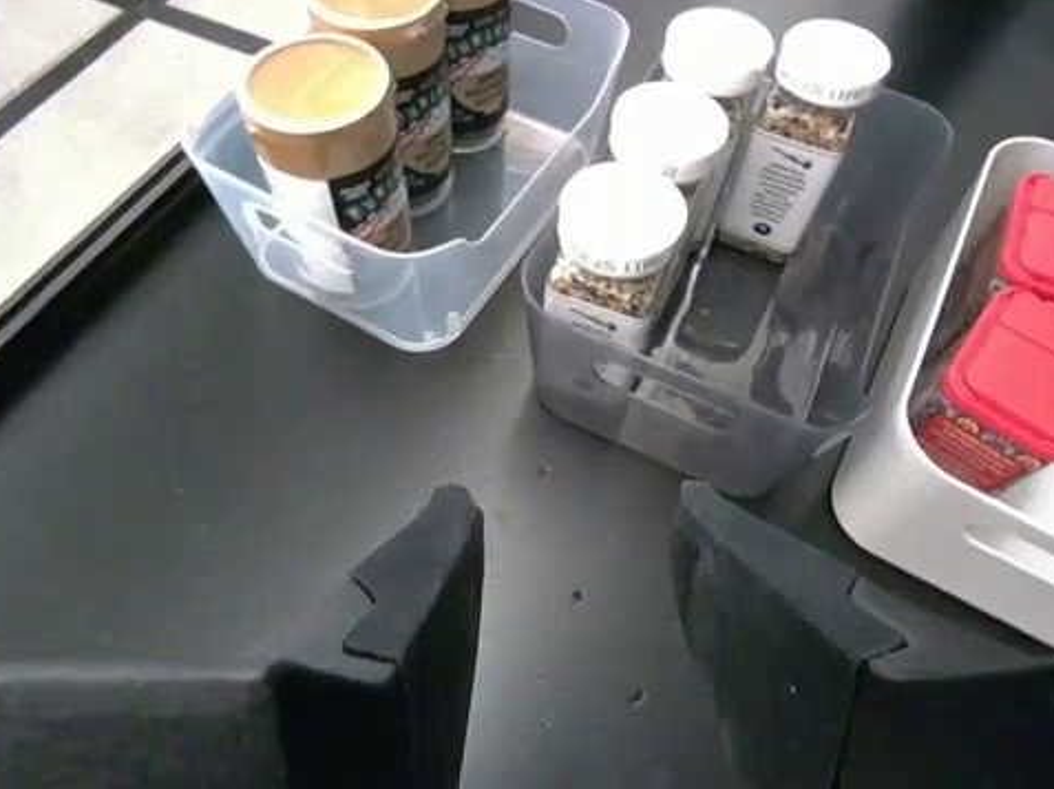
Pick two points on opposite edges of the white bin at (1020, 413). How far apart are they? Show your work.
Real size ~ 21.2 cm
Endpoints: (1020, 140), (1020, 628)
Size in pixels = 628 - 140 = 488 px
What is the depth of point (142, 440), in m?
0.328
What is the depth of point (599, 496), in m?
0.319
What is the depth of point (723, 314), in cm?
36.8
